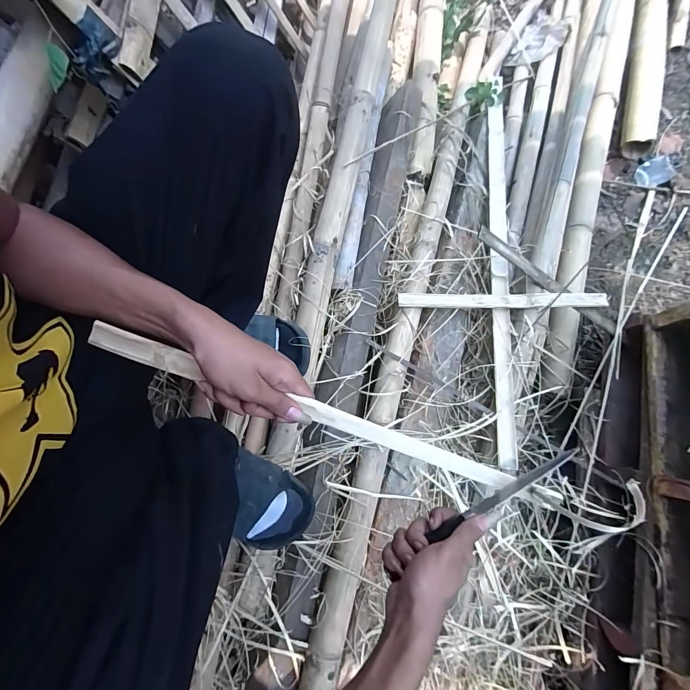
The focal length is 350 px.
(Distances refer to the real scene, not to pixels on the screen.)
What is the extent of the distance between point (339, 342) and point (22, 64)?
1.893ft

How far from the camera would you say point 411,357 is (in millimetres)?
675

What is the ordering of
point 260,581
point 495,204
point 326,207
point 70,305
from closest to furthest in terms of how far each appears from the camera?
1. point 70,305
2. point 260,581
3. point 326,207
4. point 495,204

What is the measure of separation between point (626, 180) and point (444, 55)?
63.5 cm

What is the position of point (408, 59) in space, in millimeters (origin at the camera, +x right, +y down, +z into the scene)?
(167, -755, 921)

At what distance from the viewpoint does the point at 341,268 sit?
0.661m

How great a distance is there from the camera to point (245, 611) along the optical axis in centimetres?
50.5

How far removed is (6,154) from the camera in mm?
453

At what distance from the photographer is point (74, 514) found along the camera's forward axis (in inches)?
10.49

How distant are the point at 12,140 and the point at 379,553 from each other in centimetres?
78.8

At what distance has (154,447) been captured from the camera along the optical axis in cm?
41.6

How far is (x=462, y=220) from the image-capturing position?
2.580ft

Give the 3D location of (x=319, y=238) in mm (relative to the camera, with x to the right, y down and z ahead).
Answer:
(-47, -195, 639)

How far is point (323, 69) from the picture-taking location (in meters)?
0.726

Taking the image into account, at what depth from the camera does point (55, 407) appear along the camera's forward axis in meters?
0.283

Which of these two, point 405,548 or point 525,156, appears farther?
point 525,156

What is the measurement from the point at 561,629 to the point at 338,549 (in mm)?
521

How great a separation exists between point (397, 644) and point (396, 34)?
49.75 inches

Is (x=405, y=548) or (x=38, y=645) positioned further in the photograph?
(x=405, y=548)

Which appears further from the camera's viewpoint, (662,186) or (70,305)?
(662,186)

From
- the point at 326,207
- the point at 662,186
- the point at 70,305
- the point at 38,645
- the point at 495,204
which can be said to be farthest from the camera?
the point at 662,186

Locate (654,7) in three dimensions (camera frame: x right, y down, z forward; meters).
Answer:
(0.900, -0.981, 1.013)

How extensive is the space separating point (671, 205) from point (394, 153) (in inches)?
34.68
